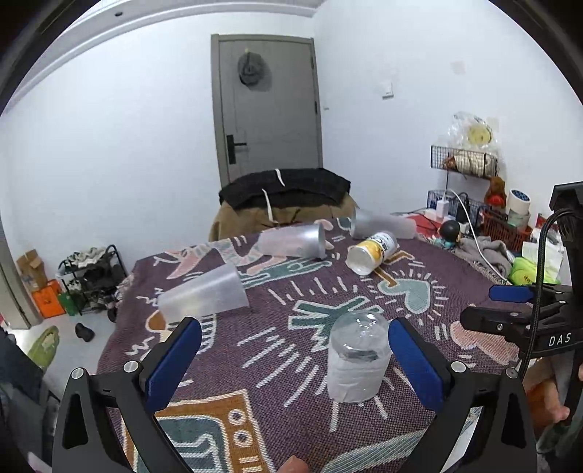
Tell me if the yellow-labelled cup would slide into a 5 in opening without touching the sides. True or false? True.
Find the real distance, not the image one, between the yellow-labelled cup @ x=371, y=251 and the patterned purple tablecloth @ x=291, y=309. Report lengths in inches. 8
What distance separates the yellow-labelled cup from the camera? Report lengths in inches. 17
